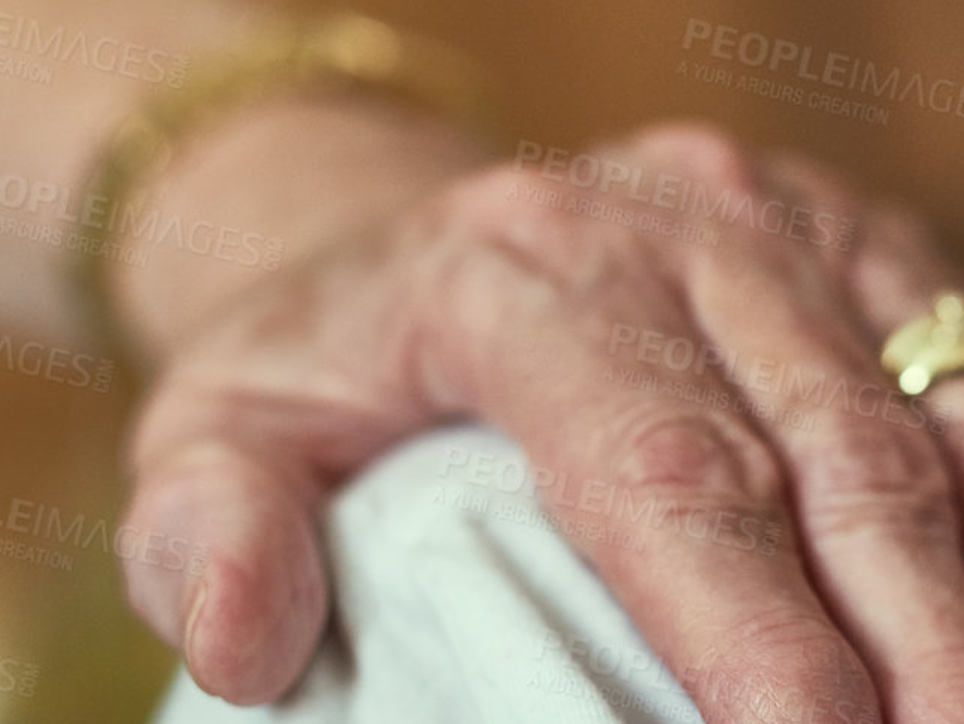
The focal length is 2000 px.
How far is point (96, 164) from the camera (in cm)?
31.0
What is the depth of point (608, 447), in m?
0.203
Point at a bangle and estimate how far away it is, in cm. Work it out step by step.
Position in the image: (233, 88)
Opposite edges: (69, 239), (420, 38)
Size in the image = sqrt((420 - 69)^2 + (239 - 38)^2) = 404 px
Physical size ≈ 6.2 cm
Distance = focal length * physical size / size in the image = 2000 * 6.2 / 404 = 30.7 cm
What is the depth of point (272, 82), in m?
0.302
